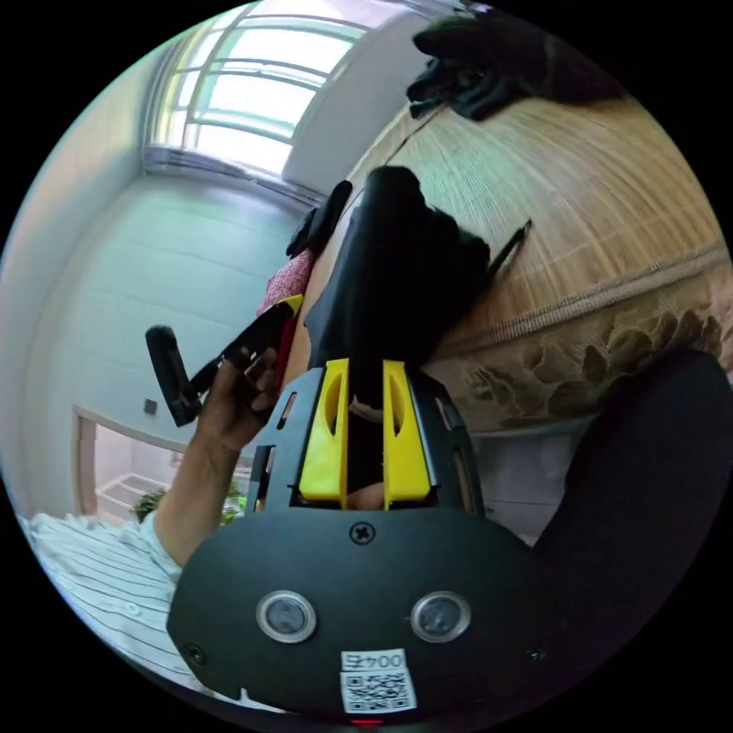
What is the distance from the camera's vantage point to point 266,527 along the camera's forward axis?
4.6 centimetres

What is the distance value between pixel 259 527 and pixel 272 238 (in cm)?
286.6

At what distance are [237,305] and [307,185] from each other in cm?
176.5

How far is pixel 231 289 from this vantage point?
1873 millimetres

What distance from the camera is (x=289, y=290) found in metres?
1.15

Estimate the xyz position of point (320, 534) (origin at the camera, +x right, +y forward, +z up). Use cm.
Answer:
(-1.2, 4.6, -4.3)

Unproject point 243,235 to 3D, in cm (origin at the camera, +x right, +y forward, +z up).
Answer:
(-138.6, 193.2, 156.3)

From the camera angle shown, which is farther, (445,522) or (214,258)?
(214,258)

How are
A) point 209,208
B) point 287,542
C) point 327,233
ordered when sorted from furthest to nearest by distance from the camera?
point 209,208
point 327,233
point 287,542

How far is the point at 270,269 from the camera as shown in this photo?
6.952 ft

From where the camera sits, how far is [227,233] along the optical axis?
5.993 feet

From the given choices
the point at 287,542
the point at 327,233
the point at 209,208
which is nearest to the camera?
the point at 287,542

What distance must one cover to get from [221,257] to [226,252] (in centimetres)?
8.8

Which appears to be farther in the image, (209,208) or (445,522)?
(209,208)

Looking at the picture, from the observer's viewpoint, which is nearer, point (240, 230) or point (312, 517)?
point (312, 517)

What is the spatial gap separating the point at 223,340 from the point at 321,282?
149.3 cm

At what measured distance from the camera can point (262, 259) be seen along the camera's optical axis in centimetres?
206.8

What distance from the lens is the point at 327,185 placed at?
2.05m

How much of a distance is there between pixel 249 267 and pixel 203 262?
1.699 ft

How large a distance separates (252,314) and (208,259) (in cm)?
81.4

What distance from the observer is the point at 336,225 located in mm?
1022

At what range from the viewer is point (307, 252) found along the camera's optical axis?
1.21 m

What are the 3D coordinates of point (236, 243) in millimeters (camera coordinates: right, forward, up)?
(-1426, 1889, 1429)
